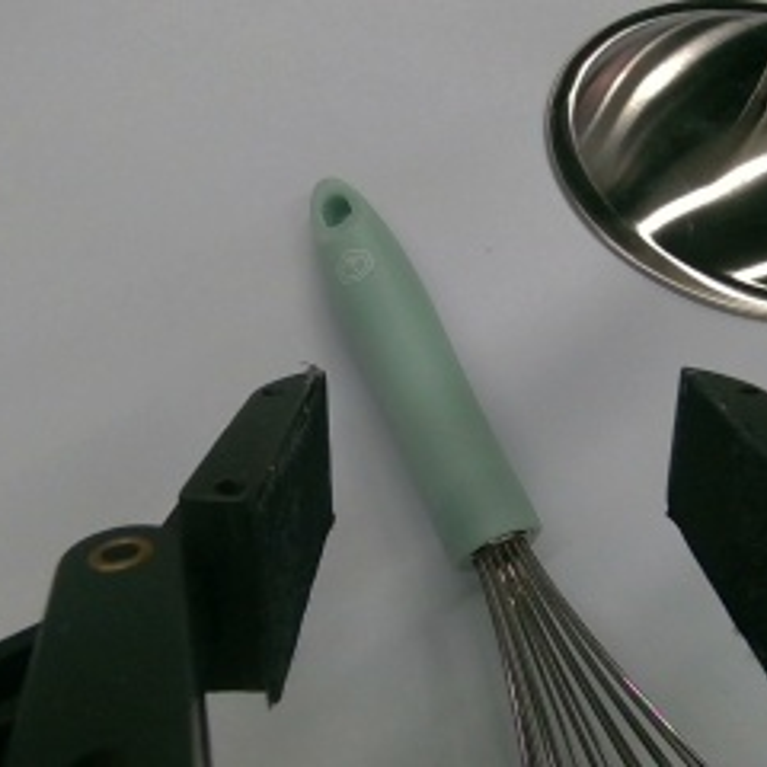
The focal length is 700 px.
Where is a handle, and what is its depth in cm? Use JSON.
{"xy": [471, 487], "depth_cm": 15.5}
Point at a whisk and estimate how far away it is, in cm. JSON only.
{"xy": [589, 723], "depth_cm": 15.3}
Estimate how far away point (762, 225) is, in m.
0.216
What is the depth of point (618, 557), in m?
0.174
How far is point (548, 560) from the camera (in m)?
0.174
